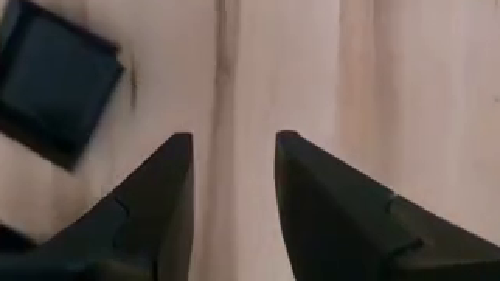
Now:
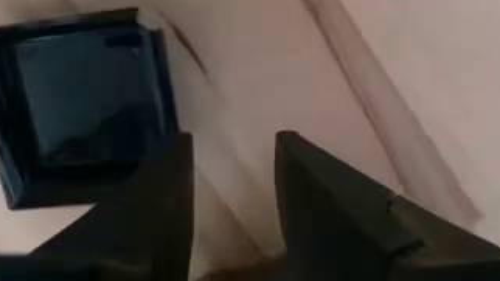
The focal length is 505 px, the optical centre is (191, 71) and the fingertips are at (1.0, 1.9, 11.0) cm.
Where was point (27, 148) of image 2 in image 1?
out of view
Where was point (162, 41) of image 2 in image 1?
[120, 76]
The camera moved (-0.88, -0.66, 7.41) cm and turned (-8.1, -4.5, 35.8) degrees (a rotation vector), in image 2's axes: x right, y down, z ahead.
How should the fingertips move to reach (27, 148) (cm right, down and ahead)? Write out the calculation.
Match in image 1: out of view, so can't triangulate
Estimated depth ≈ 16.9 cm
Right of the camera = (x − centre x) × depth ÷ focal length = (27 − 191) × 16.9 ÷ 505 = -5.5 cm
Down from the camera = (y − centre y) × depth ÷ focal length = (148 − 71) × 16.9 ÷ 505 = 2.6 cm
From the fingertips = (right, down, depth) − fingertips = (-5.5, 2.6, 16.9) − (1.0, 1.9, 11.0) = (-6.5, 0.7, 5.9) cm
Between the fingers? no
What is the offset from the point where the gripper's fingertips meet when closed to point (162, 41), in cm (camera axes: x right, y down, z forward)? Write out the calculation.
Match in image 1: (120, 76)
Lens distortion: small
With the camera's turn undone = (120, 76) rotated by (8.1, 4.5, -35.8) degrees = (152, 38)
Disparity in x = 152 − 162 = -10 px
Pixels from centre = 152 − 191 = -39 px
Depth = (focal length × move right − pixels from centre × move ahead) ÷ disparity = (505 × (-0.88) − (-39) × 7.41) ÷ (-10) = (-444.4 − (-288.99)) ÷ (-10) = -155.41 ÷ (-10) = 15.5 cm
Right of the camera = (x − centre x) × depth ÷ focal length = (162 − 191) × 15.5 ÷ 505 = -0.9 cm
Down from the camera = (y − centre y) × depth ÷ focal length = (41 − 71) × 15.5 ÷ 505 = -0.9 cm
From the fingertips = (right, down, depth) − fingertips = (-0.9, -0.9, 15.5) − (1.0, 1.9, 11.0) = (-1.9, -2.8, 4.5) cm
Between the fingers? no
